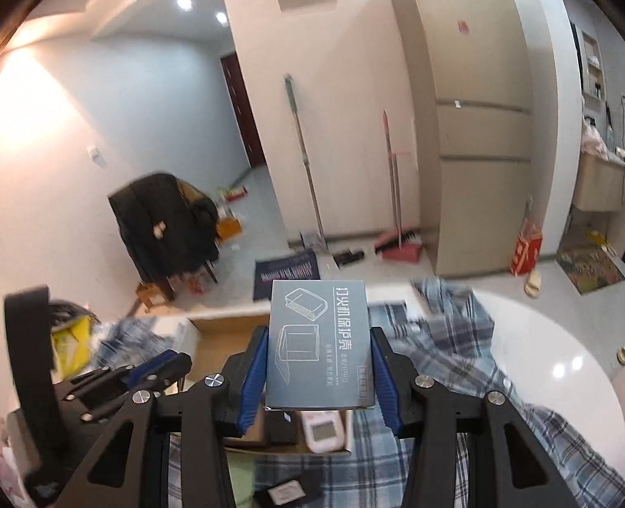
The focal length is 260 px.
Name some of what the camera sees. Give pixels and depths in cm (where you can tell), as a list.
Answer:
- round white table (545, 363)
- cardboard box (222, 326): 35.5 cm
- grey-blue printed carton (317, 322): 11.4 cm
- remote (323, 429): 21.7 cm
- small black case (282, 494)

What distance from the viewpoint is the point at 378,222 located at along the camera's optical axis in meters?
1.688

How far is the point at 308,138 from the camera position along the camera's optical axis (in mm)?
1425

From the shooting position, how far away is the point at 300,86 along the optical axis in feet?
4.076

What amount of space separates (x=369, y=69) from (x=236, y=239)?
5.743ft

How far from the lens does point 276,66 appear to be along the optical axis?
46.36 inches

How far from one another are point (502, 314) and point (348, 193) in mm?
1393

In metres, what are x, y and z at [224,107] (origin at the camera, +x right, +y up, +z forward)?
(-1.389, 2.316, 3.366)

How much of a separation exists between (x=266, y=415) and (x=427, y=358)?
0.189 meters

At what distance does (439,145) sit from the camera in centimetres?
92.9

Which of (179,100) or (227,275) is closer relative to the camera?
(227,275)

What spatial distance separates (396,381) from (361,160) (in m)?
1.540

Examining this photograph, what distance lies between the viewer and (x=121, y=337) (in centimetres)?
39.2

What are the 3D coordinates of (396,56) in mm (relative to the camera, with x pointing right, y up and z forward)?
(462, 1118, 1056)

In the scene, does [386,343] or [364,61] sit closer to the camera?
[386,343]

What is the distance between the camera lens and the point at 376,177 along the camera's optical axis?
1.510 metres

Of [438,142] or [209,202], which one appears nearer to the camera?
[438,142]

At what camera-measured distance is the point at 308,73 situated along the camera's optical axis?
1.189m
